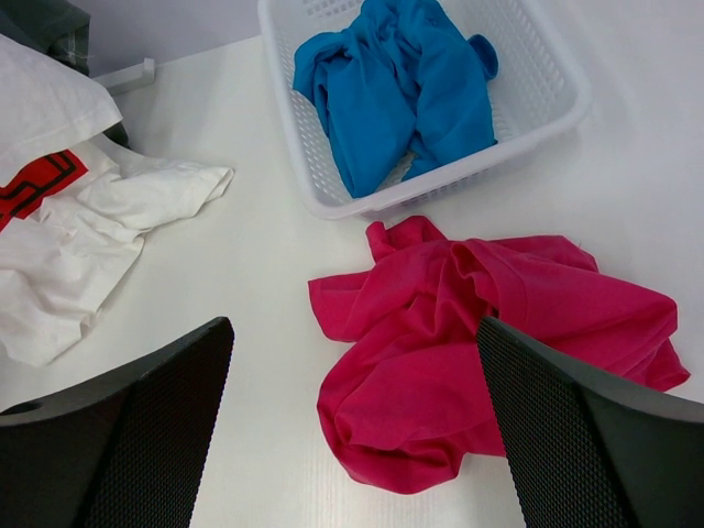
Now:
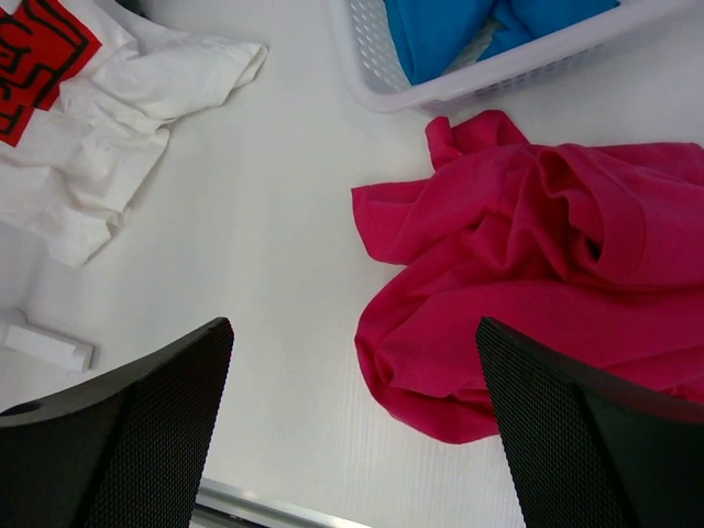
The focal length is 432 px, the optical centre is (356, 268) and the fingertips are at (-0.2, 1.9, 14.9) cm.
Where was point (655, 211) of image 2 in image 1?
[532, 284]
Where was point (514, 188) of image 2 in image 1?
[436, 273]
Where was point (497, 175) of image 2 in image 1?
[423, 264]
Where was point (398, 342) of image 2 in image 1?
[354, 404]
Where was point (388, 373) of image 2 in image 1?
[347, 433]
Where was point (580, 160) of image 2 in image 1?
[481, 250]
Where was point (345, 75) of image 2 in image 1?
[300, 192]
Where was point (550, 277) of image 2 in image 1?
[470, 340]
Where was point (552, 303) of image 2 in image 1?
[472, 360]
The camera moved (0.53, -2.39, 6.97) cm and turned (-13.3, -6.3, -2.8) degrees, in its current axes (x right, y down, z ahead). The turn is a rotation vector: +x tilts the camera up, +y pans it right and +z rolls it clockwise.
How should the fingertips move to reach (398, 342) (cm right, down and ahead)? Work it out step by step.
In image 1: (354, 404)
Lens distortion: small
Corrected for the turn = (354, 404) rotated by (13.3, 6.3, 2.8) degrees = (397, 301)
Parallax in y = 301 − 342 = -41 px
Pixels from centre = 301 − 268 = 33 px
Depth = (focal length × move down − pixels from centre × move ahead) / parallax = (432 × (-2.39) − 33 × 6.97) / (-41) = (-1032.48 − 230.01) / (-41) = -1262.49 / (-41) = 30.8 cm
Right of the camera = (x − centre x) × depth / focal length = (398 − 356) × 30.8 / 432 = 3.0 cm
Down from the camera = (y − centre y) × depth / focal length = (342 − 268) × 30.8 / 432 = 5.3 cm
From the fingertips = (right, down, depth) − fingertips = (3.0, 5.3, 30.8) − (-0.2, 1.9, 14.9) = (3.2, 3.4, 15.9) cm
Would closing now pinch that exact spot? no
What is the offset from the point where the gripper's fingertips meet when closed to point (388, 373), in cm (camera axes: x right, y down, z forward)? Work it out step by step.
In image 1: (347, 433)
Lens distortion: small
Corrected for the turn = (347, 433) rotated by (13.3, 6.3, 2.8) degrees = (389, 326)
Parallax in y = 326 − 373 = -47 px
Pixels from centre = 326 − 268 = 58 px
Depth = (focal length × move down − pixels from centre × move ahead) / parallax = (432 × (-2.39) − 58 × 6.97) / (-47) = (-1032.48 − 404.26) / (-47) = -1436.74 / (-47) = 30.6 cm
Right of the camera = (x − centre x) × depth / focal length = (388 − 356) × 30.6 / 432 = 2.3 cm
Down from the camera = (y − centre y) × depth / focal length = (373 − 268) × 30.6 / 432 = 7.4 cm
From the fingertips = (right, down, depth) − fingertips = (2.3, 7.4, 30.6) − (-0.2, 1.9, 14.9) = (2.5, 5.5, 15.7) cm
Would closing now pinch that exact spot? no
